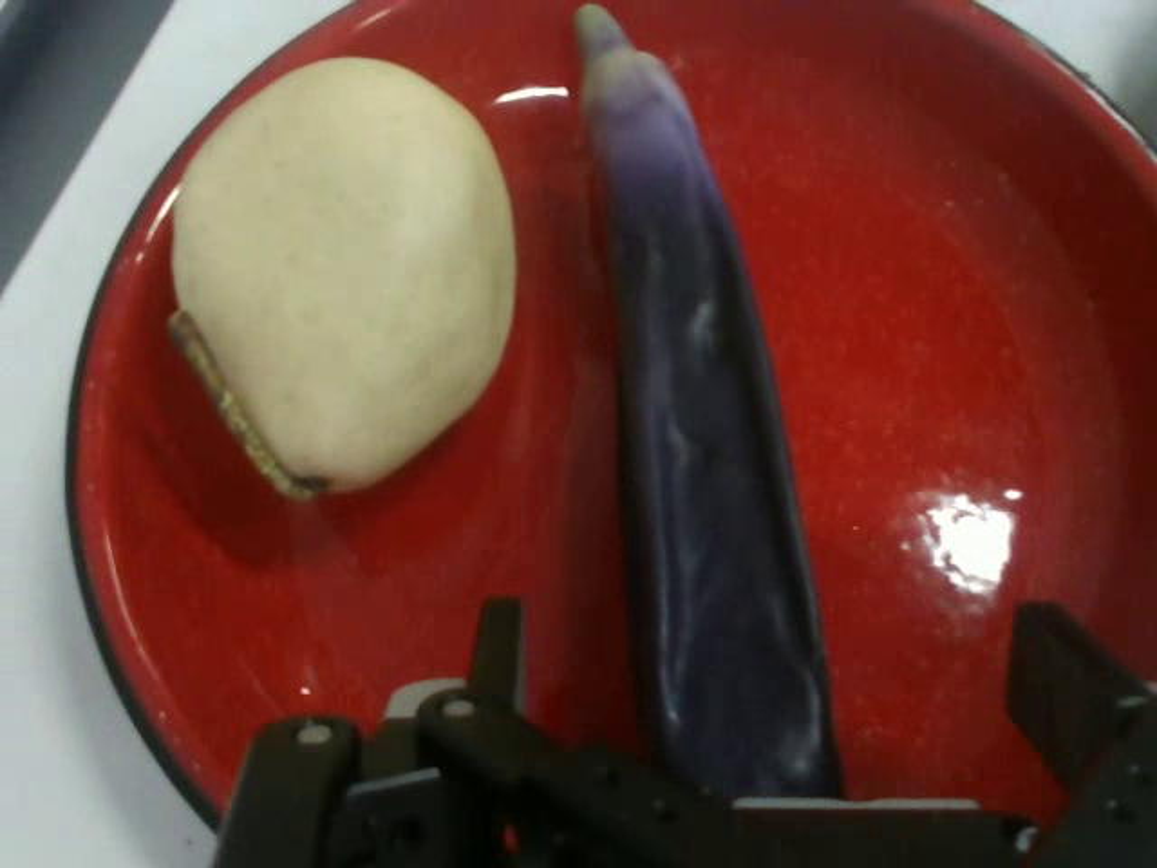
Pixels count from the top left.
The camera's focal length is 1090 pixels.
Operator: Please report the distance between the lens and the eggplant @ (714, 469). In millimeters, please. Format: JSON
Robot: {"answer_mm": 212}
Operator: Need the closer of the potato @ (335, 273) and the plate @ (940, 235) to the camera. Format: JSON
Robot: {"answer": "potato"}
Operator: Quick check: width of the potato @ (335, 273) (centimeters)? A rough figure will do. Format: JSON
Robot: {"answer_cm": 7}
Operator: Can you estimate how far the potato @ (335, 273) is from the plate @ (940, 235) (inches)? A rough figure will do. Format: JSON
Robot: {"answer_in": 6}
